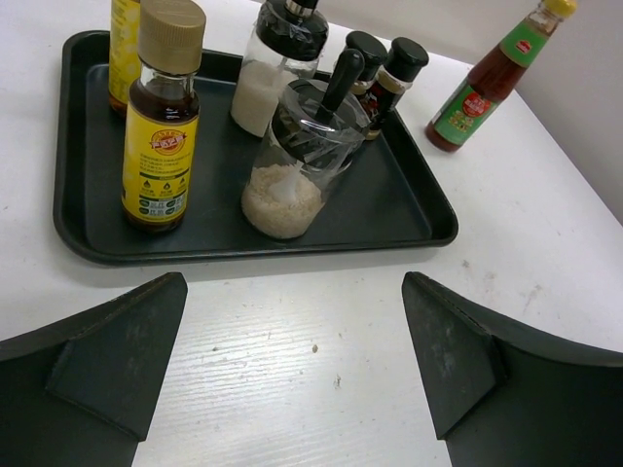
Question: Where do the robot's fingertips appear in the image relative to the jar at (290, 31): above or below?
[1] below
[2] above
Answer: [1]

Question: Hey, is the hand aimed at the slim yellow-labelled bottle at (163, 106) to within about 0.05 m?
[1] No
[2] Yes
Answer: [1]

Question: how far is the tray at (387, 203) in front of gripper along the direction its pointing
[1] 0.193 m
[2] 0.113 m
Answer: [1]

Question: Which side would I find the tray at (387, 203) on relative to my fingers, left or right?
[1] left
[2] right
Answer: [2]

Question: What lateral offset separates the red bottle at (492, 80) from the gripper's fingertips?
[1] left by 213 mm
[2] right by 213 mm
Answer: [2]

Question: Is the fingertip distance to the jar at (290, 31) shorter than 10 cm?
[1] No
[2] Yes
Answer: [1]

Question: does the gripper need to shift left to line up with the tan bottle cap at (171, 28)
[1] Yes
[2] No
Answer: [1]

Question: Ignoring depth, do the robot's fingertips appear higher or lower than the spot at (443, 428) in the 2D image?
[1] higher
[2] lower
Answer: [1]

